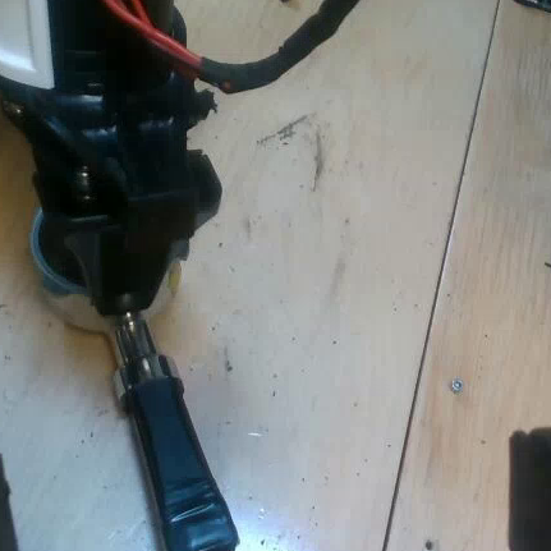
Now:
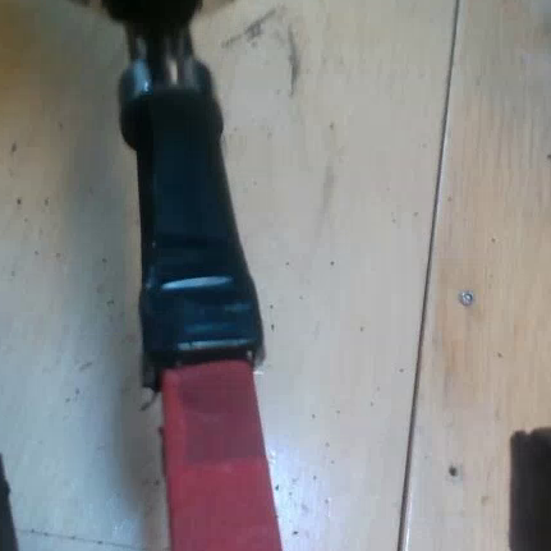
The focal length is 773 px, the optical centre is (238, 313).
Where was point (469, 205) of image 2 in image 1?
[467, 301]
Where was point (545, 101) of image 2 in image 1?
[547, 214]
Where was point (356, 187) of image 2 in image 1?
[363, 276]
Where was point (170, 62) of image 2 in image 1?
moved
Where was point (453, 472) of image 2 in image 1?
[429, 546]
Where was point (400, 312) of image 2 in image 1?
[393, 392]
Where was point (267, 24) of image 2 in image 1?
[299, 128]
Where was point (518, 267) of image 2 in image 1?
[508, 362]
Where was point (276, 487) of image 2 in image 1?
[262, 542]
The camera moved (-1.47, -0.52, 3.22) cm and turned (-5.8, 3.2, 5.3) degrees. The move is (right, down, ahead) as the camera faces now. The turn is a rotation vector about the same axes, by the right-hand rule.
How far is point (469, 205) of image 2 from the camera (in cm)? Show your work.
Match in image 1: (467, 301)
Lens distortion: small
Without the rotation = (467, 301) rotated by (5.8, -3.2, -5.3) degrees = (417, 204)
Shift in x = 417 − 469 = -52 px
Pixels from centre = 417 − 238 = 179 px
Depth = (focal length × move right − pixels from centre × move ahead) / shift = (773 × (-1.47) − 179 × 3.22) / (-52) = (-1136.31 − 576.38) / (-52) = -1712.69 / (-52) = 32.9 cm
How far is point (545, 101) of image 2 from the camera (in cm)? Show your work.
Match in image 1: (547, 214)
Lens distortion: small
Without the rotation = (547, 214) rotated by (5.8, -3.2, -5.3) degrees = (490, 110)
Shift in x = 490 − 545 = -55 px
Pixels from centre = 490 − 238 = 252 px
Depth = (focal length × move right − pixels from centre × move ahead) / shift = (773 × (-1.47) − 252 × 3.22) / (-55) = (-1136.31 − 811.44) / (-55) = -1947.75 / (-55) = 35.4 cm
